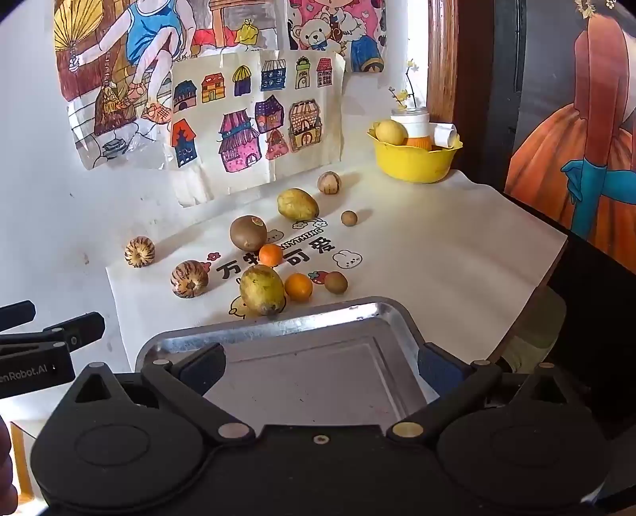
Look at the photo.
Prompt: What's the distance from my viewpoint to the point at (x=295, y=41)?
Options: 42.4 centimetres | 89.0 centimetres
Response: 42.4 centimetres

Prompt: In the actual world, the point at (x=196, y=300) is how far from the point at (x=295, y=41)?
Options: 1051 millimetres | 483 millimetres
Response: 483 millimetres

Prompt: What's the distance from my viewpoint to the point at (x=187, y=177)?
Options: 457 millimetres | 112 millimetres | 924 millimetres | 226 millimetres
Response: 457 millimetres

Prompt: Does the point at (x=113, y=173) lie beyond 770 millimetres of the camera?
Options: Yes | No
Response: No

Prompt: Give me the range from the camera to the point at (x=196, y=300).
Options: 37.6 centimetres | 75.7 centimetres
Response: 37.6 centimetres

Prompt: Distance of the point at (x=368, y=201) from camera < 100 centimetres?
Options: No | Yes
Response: Yes

